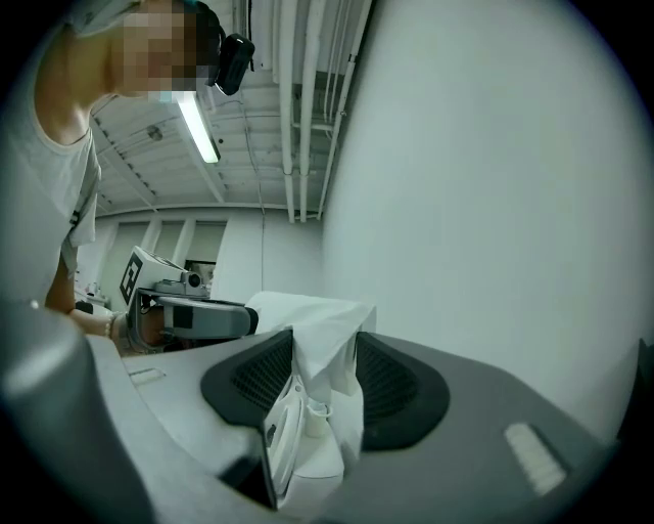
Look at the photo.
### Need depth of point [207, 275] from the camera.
About 229.5 centimeters.

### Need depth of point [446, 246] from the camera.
About 23.9 centimeters.

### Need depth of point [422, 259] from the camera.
About 30.3 centimeters.

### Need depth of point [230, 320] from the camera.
About 11.0 centimeters.

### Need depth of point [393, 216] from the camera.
About 42.4 centimeters.

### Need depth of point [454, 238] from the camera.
About 22.1 centimeters.

